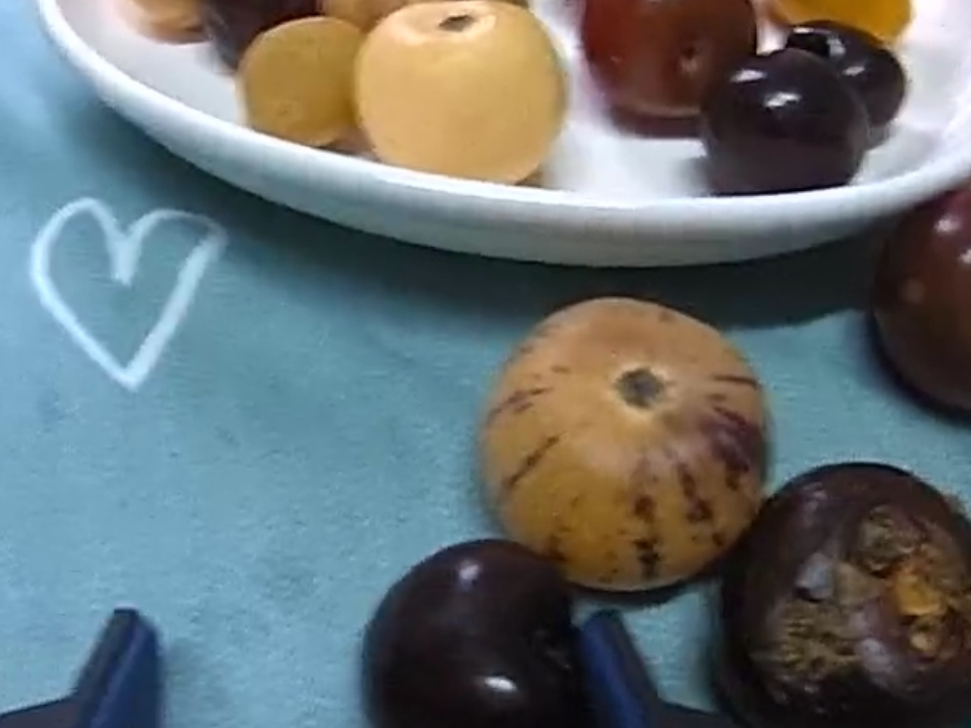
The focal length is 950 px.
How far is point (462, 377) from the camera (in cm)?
16.1
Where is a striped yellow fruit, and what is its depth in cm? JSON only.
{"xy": [625, 444], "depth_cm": 11.7}
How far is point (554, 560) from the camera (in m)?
0.12
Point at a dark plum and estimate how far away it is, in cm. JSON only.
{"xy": [474, 673], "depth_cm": 10.6}
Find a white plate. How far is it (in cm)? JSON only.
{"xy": [517, 218], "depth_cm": 14.0}
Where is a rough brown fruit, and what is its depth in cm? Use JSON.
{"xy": [868, 637], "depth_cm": 10.4}
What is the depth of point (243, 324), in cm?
17.0
